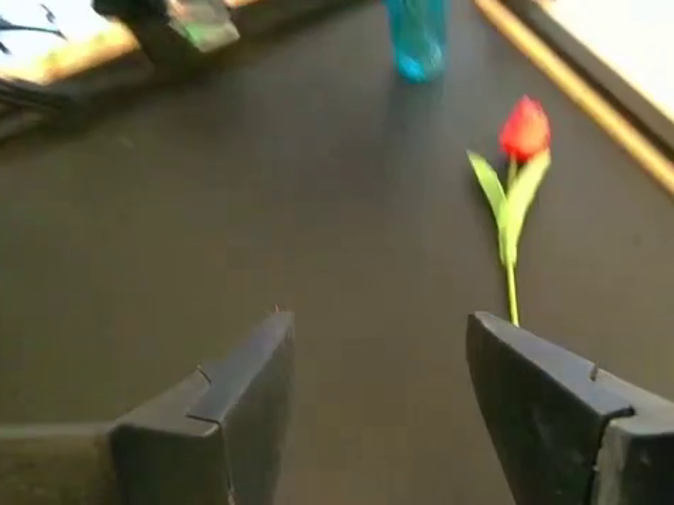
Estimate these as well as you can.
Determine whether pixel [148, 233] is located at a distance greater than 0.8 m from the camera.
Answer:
nope
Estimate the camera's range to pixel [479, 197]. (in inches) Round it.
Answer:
15 in
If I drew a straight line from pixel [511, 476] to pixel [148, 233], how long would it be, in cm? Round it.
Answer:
41 cm
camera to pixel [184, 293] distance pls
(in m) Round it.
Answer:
0.39 m
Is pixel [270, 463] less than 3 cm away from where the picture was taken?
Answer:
nope
